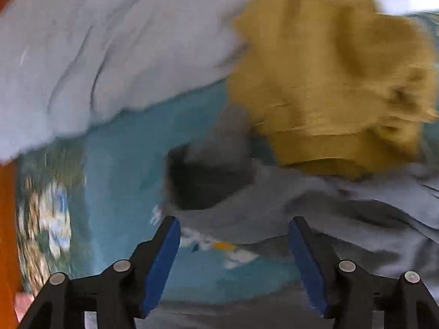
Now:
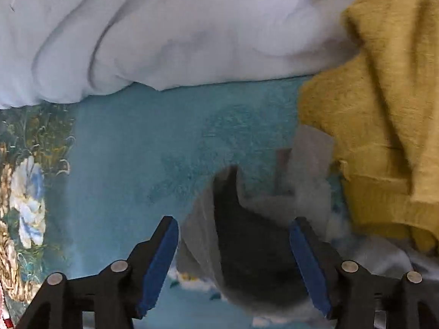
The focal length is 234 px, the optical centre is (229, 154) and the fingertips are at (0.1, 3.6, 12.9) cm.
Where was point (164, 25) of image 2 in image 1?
[135, 62]
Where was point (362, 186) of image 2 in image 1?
[281, 138]
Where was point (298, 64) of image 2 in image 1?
[226, 68]
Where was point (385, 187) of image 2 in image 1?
[300, 135]
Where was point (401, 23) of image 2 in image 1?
[273, 15]
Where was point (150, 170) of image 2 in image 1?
[143, 166]
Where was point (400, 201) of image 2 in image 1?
[316, 142]
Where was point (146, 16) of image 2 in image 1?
[123, 58]
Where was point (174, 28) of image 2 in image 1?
[142, 63]
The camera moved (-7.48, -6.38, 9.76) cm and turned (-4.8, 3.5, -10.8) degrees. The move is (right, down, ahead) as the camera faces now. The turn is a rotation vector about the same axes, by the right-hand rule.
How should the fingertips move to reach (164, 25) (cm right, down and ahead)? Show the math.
Match in image 1: (135, 62)
Lens distortion: too large to triangulate
Depth by eye ≈ 24.9 cm
Right of the camera ≈ -8.0 cm
Down from the camera ≈ -15.9 cm
Offset = (right, down, depth) - fingertips = (-8.0, -15.9, 24.9) - (0.1, 3.6, 12.9) = (-8.1, -19.5, 12.0) cm
Would closing now pinch that exact spot? no
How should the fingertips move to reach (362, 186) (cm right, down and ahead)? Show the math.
Match in image 1: (281, 138)
Lens distortion: too large to triangulate
Depth by eye ≈ 19.4 cm
Right of the camera ≈ 12.5 cm
Down from the camera ≈ 3.0 cm
Offset = (right, down, depth) - fingertips = (12.5, 3.0, 19.4) - (0.1, 3.6, 12.9) = (12.4, -0.6, 6.5) cm
Would closing now pinch that exact spot? no
